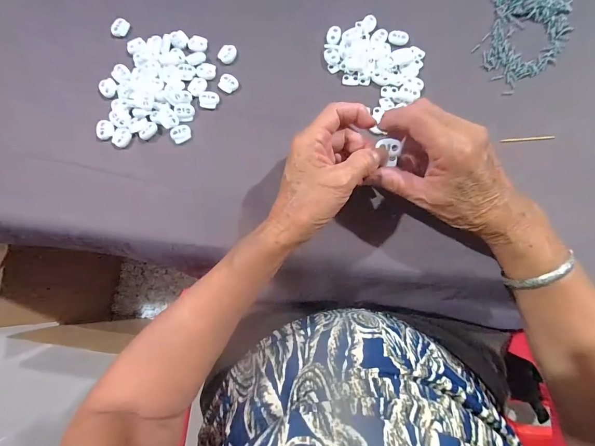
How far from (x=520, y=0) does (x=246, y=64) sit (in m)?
0.515

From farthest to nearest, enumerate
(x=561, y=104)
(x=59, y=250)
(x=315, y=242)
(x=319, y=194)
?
(x=59, y=250), (x=561, y=104), (x=315, y=242), (x=319, y=194)

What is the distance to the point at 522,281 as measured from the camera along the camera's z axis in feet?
0.823

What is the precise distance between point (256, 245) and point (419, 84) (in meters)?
0.251

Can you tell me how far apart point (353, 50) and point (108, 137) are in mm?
290

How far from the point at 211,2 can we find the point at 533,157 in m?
0.668

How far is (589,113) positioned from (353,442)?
1.736 feet

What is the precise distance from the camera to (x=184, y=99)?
1.095ft

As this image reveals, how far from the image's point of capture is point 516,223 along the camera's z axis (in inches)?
9.28

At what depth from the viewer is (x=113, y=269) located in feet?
2.576

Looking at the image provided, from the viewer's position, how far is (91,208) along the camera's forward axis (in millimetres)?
1063

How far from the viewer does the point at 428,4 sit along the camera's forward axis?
57.7 centimetres

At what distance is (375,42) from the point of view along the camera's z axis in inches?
13.26

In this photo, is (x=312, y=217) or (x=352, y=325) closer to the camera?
(x=312, y=217)

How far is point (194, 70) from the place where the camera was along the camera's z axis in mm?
342

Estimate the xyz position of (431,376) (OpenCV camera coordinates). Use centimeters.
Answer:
(11.9, 13.7, 26.6)

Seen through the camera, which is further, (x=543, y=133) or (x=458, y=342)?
(x=543, y=133)

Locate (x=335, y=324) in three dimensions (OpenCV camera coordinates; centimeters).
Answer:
(4.1, 11.0, 32.3)

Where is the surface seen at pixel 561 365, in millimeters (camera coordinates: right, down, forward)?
(220, 119, 249)

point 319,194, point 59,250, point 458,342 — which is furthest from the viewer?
point 59,250

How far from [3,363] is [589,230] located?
184.3 cm

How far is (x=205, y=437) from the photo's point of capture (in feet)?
1.033

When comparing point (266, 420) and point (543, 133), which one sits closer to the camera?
point (266, 420)
